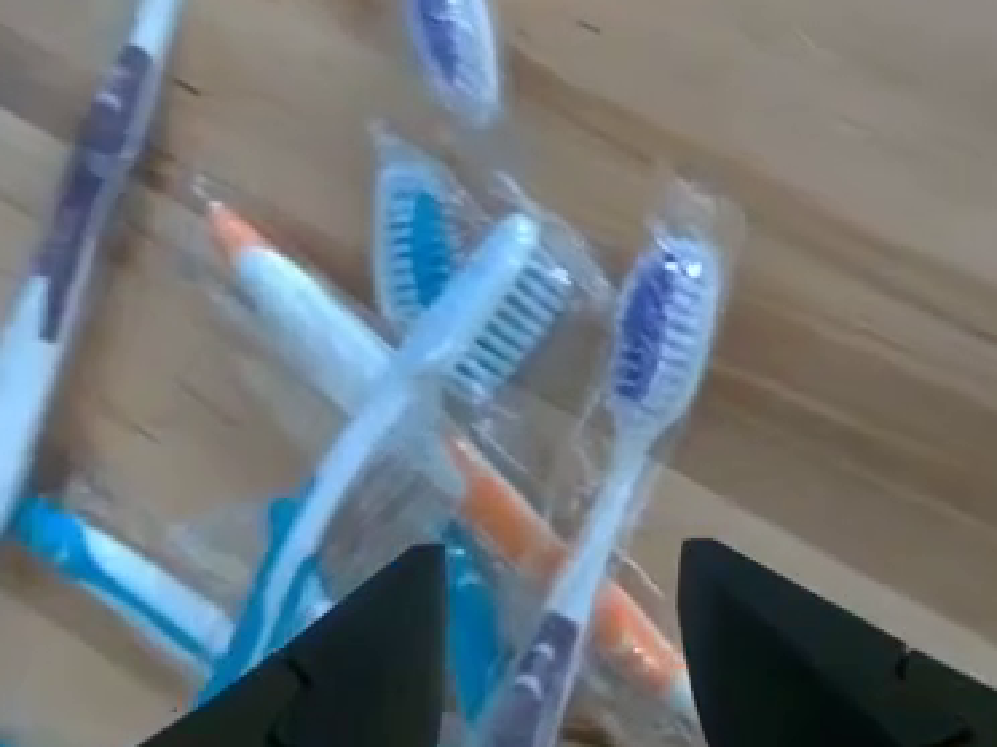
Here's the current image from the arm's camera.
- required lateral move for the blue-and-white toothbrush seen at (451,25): left
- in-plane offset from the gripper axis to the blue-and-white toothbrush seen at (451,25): left 0.7 inches / up 2.7 inches
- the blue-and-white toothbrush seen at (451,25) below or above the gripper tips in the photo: above
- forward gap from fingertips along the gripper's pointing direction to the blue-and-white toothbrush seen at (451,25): 3.0 inches
